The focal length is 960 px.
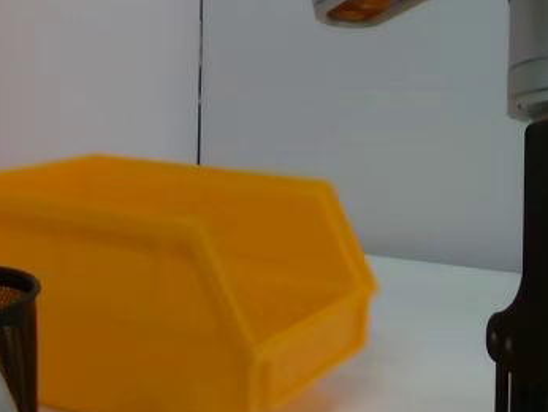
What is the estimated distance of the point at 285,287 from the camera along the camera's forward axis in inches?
23.23

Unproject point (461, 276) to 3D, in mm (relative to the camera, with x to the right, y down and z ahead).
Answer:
(161, 61, 824)

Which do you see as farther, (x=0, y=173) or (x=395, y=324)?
(x=395, y=324)

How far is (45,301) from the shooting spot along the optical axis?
528 millimetres

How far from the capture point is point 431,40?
2.848 feet

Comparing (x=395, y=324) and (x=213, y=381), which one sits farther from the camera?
(x=395, y=324)

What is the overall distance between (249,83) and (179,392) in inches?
19.46

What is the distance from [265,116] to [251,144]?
33 mm

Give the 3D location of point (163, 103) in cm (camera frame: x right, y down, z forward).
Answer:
(-10.3, -9.6, 90.3)

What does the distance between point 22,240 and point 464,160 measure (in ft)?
1.54

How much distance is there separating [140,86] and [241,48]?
12.5cm

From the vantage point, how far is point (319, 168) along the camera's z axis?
3.045ft

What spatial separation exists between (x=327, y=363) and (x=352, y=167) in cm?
40.6

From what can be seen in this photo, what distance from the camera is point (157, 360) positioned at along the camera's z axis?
498 mm

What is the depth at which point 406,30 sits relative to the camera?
876mm

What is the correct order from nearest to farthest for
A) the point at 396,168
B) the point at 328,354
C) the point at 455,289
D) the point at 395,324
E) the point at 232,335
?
the point at 232,335, the point at 328,354, the point at 395,324, the point at 455,289, the point at 396,168

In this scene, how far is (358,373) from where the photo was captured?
608 millimetres

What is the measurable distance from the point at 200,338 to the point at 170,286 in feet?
0.10

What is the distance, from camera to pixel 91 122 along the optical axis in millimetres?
803

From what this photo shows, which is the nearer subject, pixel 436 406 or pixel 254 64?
pixel 436 406

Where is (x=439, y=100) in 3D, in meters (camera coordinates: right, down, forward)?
(0.152, -0.097, 0.874)

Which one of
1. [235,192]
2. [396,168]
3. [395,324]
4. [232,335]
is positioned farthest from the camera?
[396,168]

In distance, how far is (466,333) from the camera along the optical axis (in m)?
0.68
